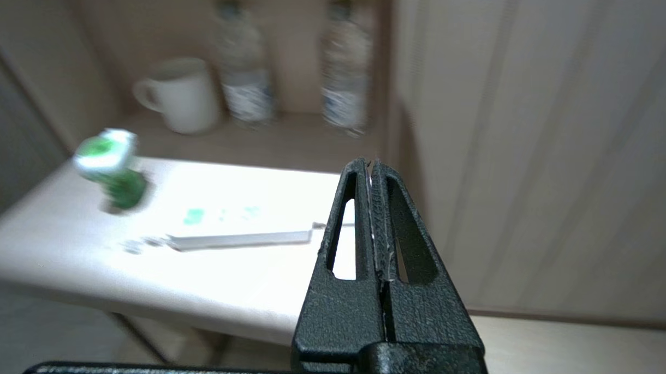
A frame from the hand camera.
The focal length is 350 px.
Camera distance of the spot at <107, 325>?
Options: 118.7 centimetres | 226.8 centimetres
118.7 centimetres
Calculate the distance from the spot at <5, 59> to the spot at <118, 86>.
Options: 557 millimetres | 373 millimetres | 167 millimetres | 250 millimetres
167 millimetres
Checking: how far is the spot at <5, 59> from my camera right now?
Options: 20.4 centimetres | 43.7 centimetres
43.7 centimetres
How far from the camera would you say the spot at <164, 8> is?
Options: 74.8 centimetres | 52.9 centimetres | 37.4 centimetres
52.9 centimetres
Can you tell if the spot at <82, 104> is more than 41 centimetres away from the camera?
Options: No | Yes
Yes
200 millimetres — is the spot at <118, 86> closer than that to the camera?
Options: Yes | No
No
